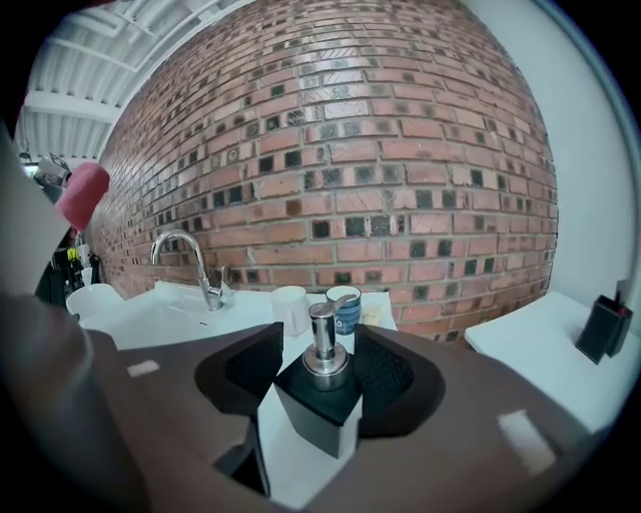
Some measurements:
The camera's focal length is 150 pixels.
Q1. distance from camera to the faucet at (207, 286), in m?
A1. 0.391

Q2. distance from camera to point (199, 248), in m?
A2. 0.380

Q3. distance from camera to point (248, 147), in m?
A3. 0.364

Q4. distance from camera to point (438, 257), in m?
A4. 0.337

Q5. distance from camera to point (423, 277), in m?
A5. 0.354

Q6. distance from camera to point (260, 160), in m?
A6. 0.366

